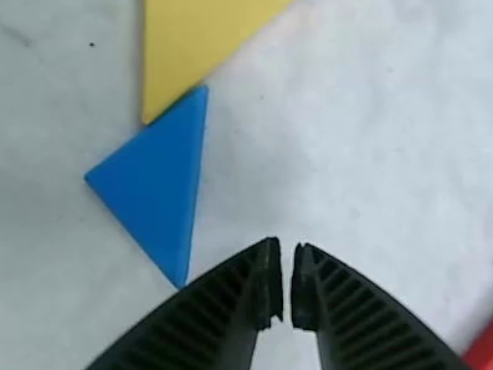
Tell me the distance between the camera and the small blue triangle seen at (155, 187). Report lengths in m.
0.123 meters

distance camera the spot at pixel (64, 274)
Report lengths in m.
0.141 meters

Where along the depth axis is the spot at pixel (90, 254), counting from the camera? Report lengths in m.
0.138 meters

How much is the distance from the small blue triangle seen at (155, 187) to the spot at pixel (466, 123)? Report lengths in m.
0.068 meters

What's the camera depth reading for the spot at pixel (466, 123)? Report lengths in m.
0.116 meters

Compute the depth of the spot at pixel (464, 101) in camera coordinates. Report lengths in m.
0.115 meters

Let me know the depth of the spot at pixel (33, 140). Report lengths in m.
0.131 meters

